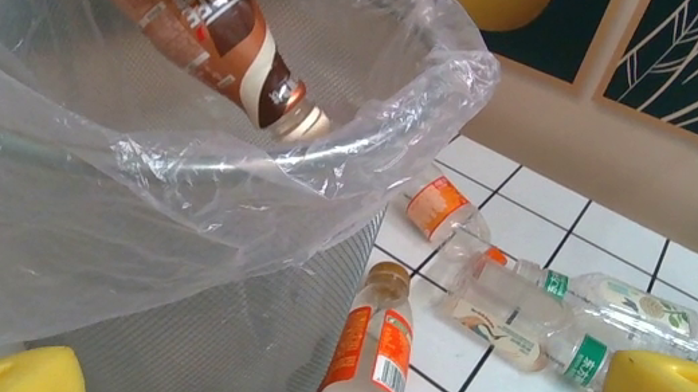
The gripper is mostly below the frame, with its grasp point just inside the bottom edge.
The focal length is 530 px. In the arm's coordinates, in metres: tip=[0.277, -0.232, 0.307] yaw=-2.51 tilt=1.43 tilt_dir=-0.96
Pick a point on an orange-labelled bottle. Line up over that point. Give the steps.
Orange-labelled bottle: pixel (369, 356)
Where the gripper would land: below the picture
Gap right in the picture ≈ 0.058 m
Gap up in the picture ≈ 0.182 m
Picture right, in the arm's axes = (cos(yaw), sin(yaw)) = (cos(-2.51), sin(-2.51)) = (-0.807, -0.590)
Picture up, in the arm's axes = (-sin(yaw), cos(yaw)) = (0.590, -0.807)
Move = gap right × picture right + gap up × picture up = 0.058 × (-0.807, -0.590) + 0.182 × (0.590, -0.807) = (0.061, -0.181) m
New position = tip + move = (0.277, -0.232) + (0.061, -0.181) = (0.338, -0.413) m
Distance to move = √(0.061² + (-0.181)²) = 0.191 m
Lined up to begin with (within 0.02 m)? 0.191 ≥ 0.02, so no
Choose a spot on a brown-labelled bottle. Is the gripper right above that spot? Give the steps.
Brown-labelled bottle: pixel (224, 38)
Where the gripper would land: below the picture
Gap right in the picture ≈ -0.054 m
Gap up in the picture ≈ 0.197 m
Picture right, in the arm's axes = (cos(yaw), sin(yaw)) = (cos(-2.51), sin(-2.51)) = (-0.807, -0.590)
Picture up, in the arm's axes = (-sin(yaw), cos(yaw)) = (0.590, -0.807)
Move = gap right × picture right + gap up × picture up = -0.054 × (-0.807, -0.590) + 0.197 × (0.590, -0.807) = (0.160, -0.127) m
New position = tip + move = (0.277, -0.232) + (0.160, -0.127) = (0.437, -0.359) m
Distance to move = √(0.160² + (-0.127)²) = 0.204 m
Lined up (within 0.02 m)? 0.204 ≥ 0.02, so no
